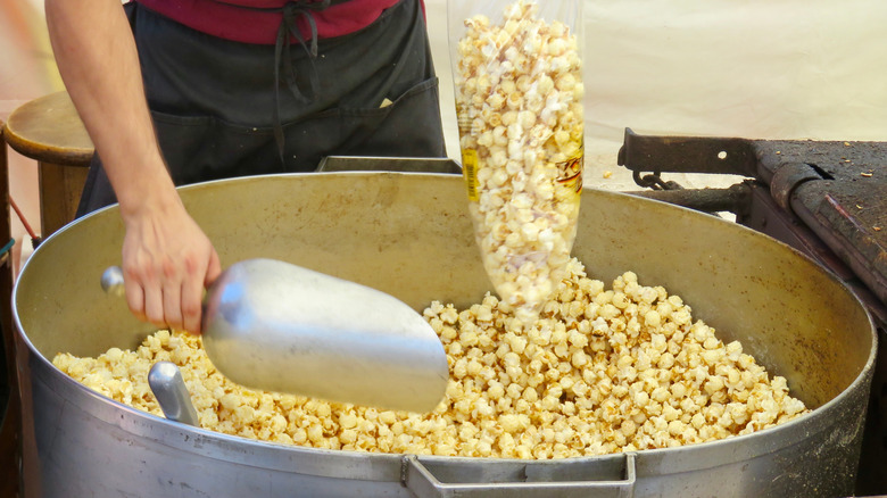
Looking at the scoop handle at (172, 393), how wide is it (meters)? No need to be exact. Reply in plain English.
The scoop handle at (172, 393) measures 0.03 m across.
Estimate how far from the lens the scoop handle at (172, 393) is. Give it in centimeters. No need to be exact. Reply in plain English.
From the viewpoint of this photo, the scoop handle at (172, 393) is 124 cm away.
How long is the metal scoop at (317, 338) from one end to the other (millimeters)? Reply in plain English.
In the real world, the longest dimension of the metal scoop at (317, 338) is about 330 mm.
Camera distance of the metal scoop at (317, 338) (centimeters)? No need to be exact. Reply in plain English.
The z-distance from the camera to the metal scoop at (317, 338) is 125 cm.
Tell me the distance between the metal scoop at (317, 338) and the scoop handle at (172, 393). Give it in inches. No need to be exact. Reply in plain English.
Between the metal scoop at (317, 338) and the scoop handle at (172, 393), the distance is 6 in.
